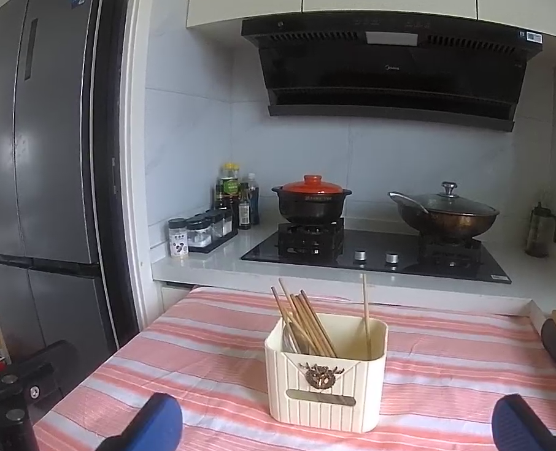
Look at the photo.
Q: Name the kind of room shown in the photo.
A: It is a home kitchen with a gas stove, a range hood and a fridge.
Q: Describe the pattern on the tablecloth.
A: It has pinkish-red, white and grey stripes.
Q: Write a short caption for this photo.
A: A cream container of wooden chopsticks stands on a table in front of a kitchen stove.
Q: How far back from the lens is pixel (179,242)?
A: 108.6cm.
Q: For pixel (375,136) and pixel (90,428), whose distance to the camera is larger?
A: Pixel (375,136).
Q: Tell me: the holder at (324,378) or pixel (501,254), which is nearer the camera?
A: The holder at (324,378).
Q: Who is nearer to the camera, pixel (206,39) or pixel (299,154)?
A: Pixel (206,39).
